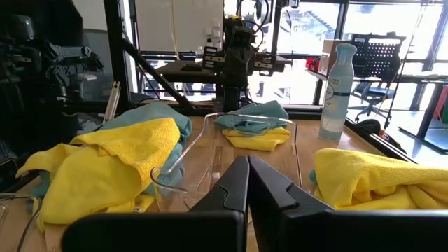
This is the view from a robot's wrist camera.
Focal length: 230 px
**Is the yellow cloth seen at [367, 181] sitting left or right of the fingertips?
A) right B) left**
A) right

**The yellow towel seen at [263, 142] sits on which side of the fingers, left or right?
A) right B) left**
A) right

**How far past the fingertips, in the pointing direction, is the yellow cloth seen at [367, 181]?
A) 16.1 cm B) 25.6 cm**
A) 16.1 cm

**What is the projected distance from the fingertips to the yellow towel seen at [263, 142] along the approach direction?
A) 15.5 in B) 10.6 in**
A) 15.5 in

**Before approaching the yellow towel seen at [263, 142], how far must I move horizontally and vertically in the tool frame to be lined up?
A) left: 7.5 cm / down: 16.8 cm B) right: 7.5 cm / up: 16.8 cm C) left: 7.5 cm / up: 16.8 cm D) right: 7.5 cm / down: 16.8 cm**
D) right: 7.5 cm / down: 16.8 cm

